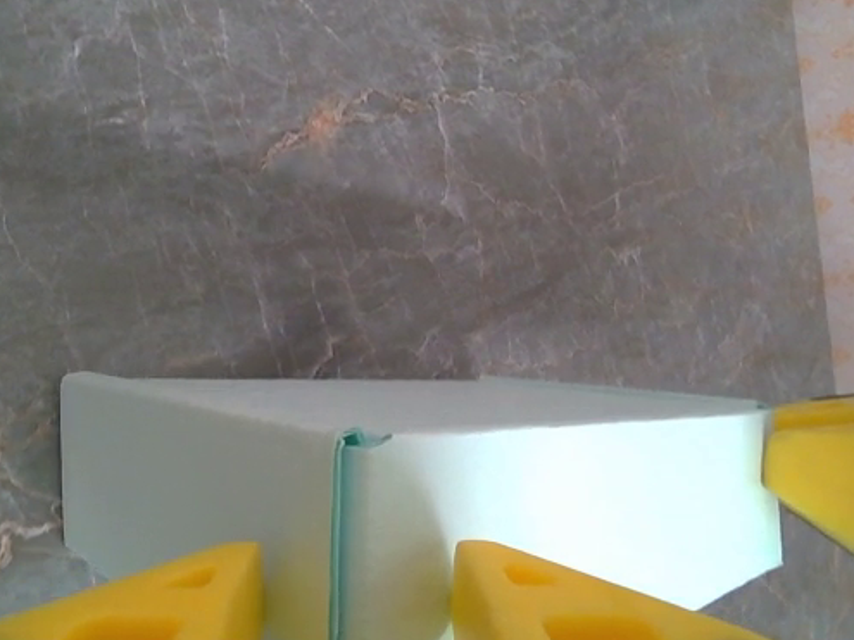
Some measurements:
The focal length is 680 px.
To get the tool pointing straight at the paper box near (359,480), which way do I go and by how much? 0.0 centimetres to the right; 1.7 centimetres up
